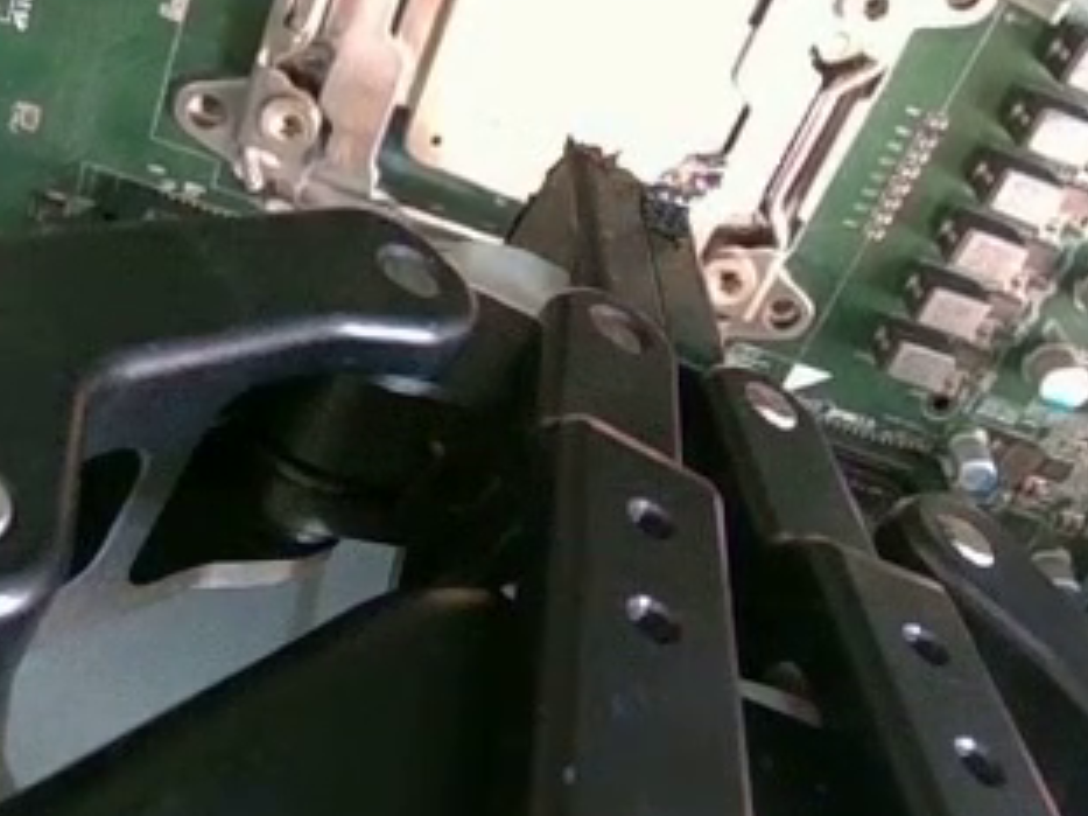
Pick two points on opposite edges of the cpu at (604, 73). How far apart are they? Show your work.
Real span ≈ 4.3 cm
Endpoints: (445, 10), (731, 124)
Span in the image = √((731 − 445)² + (124 − 10)²) = 308 px
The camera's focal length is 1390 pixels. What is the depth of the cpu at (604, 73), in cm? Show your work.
Depth = focal length × real span ÷ span in the image = 1390 × 4.3 ÷ 308 = 19.4 cm
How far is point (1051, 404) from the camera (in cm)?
21.7
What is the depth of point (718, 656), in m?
0.083
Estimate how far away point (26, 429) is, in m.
0.079
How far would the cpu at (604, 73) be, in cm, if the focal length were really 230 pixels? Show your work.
Depth = focal length × real span ÷ span in the image = 230 × 4.3 ÷ 308 = 3.2 cm
